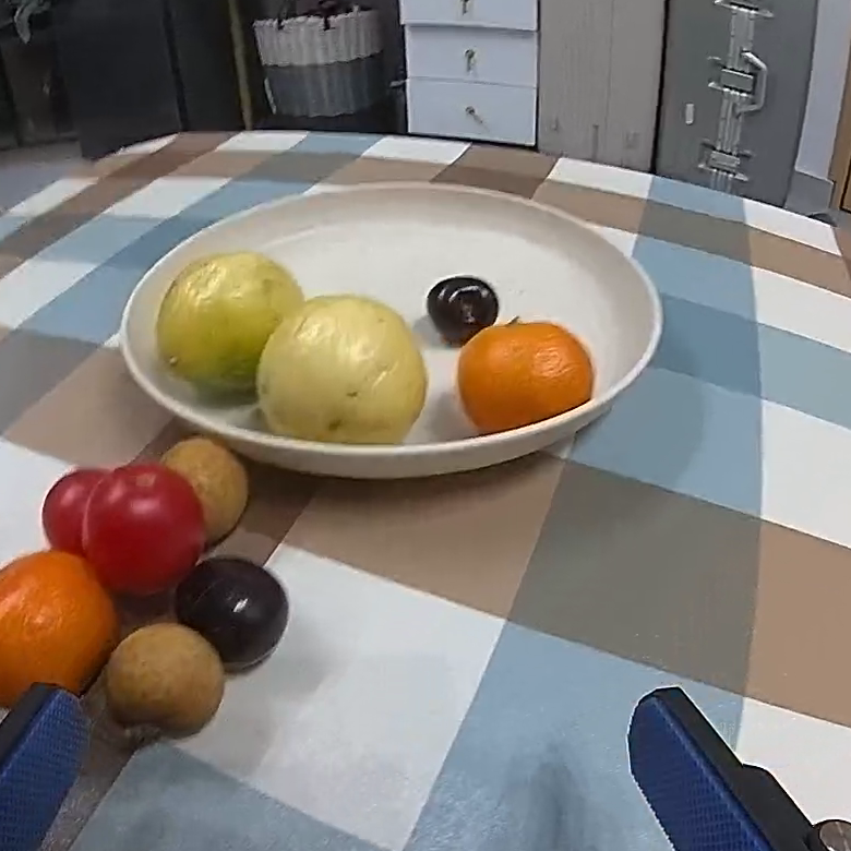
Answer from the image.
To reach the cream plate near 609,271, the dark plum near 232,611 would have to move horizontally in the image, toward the right.
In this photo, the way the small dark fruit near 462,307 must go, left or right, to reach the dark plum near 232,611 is left.
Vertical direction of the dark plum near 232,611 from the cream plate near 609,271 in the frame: down
